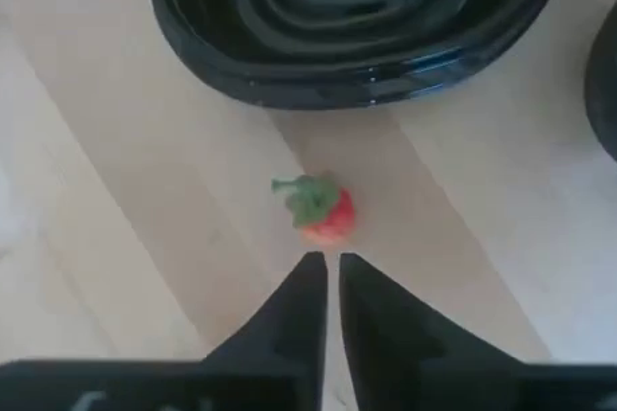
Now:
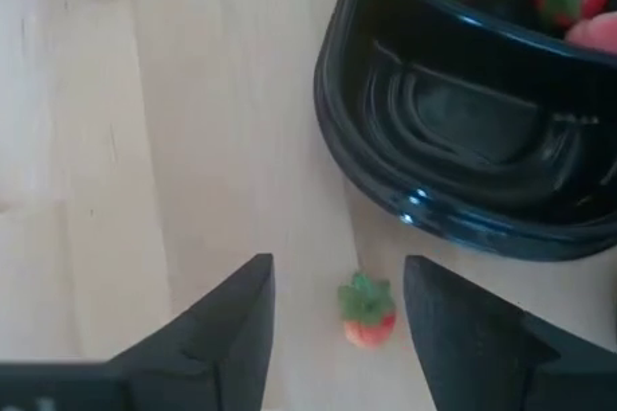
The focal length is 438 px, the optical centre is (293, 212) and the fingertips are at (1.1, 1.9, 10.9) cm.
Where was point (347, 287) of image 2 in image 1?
[293, 196]
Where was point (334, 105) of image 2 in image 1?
[202, 50]
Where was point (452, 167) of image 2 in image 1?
[372, 26]
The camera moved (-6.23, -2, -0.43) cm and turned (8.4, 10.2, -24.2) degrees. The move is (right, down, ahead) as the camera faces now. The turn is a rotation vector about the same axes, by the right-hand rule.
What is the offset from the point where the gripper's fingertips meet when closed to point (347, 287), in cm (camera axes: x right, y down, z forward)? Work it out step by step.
Same point in image 1: (293, 196)
Lens distortion: small
Without the rotation = (293, 196) rotated by (-8.4, -10.2, 24.2) degrees = (209, 244)
Shift in x = 209 - 347 = -138 px
Pixels from centre = 209 - 293 = -84 px
Depth = (focal length · move right - pixels from centre · move ahead) / shift = (438 · (-6.23) - (-84) · (-0.43)) / (-138) = (-2728.74 - 36.12) / (-138) = -2764.86 / (-138) = 20.0 cm
Right of the camera = (x - centre x) · depth / focal length = (347 - 293) · 20.0 / 438 = 2.5 cm
Down from the camera = (y - centre y) · depth / focal length = (287 - 212) · 20.0 / 438 = 3.4 cm
From the fingertips = (right, down, depth) - fingertips = (2.5, 3.4, 20.0) - (1.1, 1.9, 10.9) = (1.4, 1.5, 9.1) cm
Between the fingers? no
